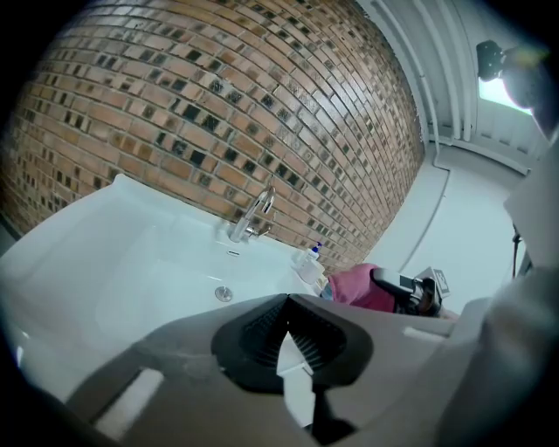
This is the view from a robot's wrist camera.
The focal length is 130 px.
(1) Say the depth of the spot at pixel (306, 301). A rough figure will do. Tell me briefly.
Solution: Approximately 9 cm.
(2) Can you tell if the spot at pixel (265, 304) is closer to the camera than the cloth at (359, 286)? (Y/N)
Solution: Y.
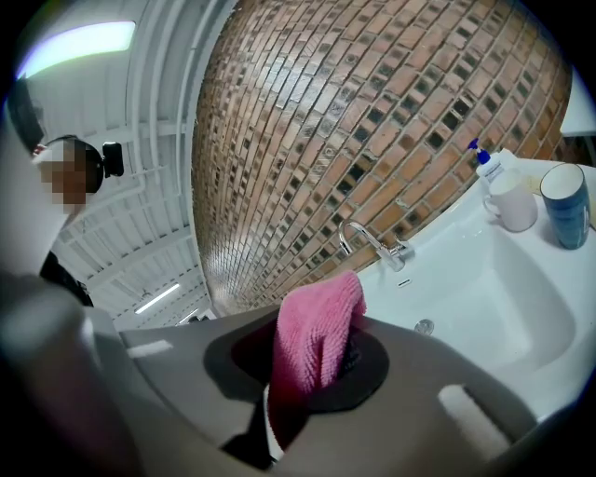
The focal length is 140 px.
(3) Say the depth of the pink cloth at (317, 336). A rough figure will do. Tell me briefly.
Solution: Approximately 7 cm.
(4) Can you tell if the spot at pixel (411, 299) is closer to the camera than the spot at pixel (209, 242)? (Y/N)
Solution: Y.
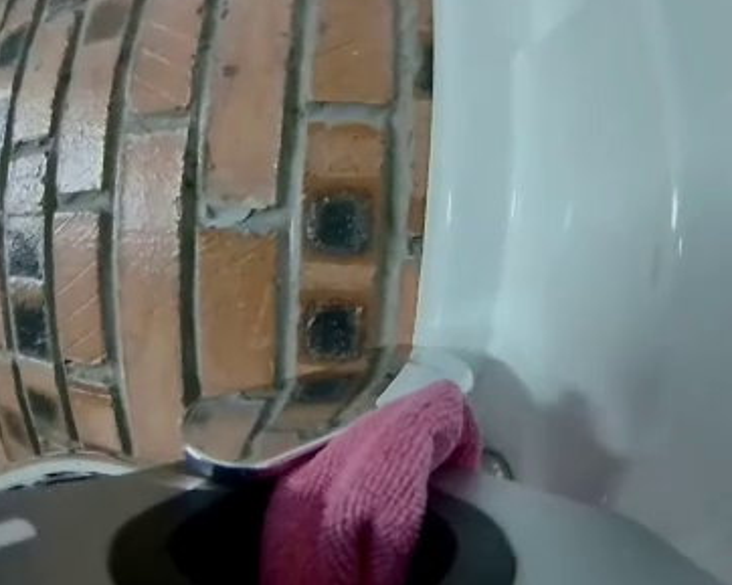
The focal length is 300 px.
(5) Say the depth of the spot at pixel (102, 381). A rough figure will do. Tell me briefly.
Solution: Approximately 17 cm.
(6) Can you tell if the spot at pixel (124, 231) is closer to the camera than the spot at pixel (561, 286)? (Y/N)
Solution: N.
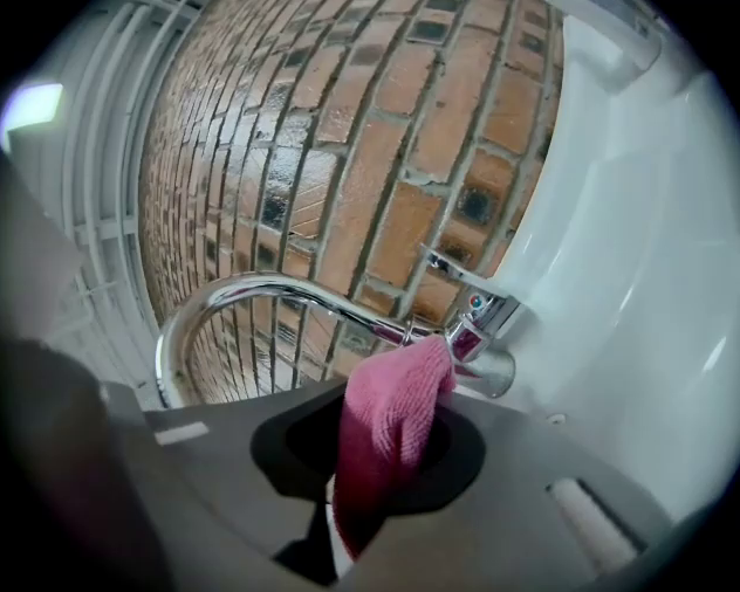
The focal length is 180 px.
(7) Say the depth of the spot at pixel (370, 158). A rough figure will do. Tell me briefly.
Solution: Approximately 16 cm.
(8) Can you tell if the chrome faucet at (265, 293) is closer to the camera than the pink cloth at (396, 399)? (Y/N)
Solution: N.
